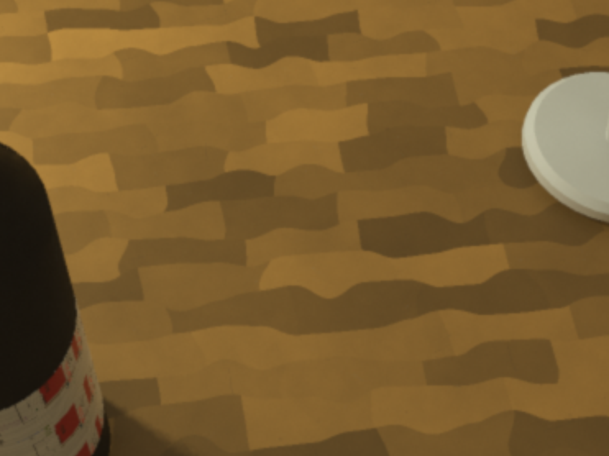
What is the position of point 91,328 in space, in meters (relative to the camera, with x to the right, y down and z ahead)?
(-0.128, 0.061, 0.596)

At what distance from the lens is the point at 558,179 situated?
65.5 centimetres

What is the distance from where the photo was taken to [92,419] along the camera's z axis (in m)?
0.49

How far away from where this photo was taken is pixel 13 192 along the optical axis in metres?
0.35

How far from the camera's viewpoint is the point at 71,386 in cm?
44.1

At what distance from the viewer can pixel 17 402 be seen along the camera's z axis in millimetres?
406

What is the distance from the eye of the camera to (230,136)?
2.221 ft

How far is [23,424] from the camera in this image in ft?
1.39

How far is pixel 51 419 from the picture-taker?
1.444 feet

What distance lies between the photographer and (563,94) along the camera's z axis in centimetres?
69.0
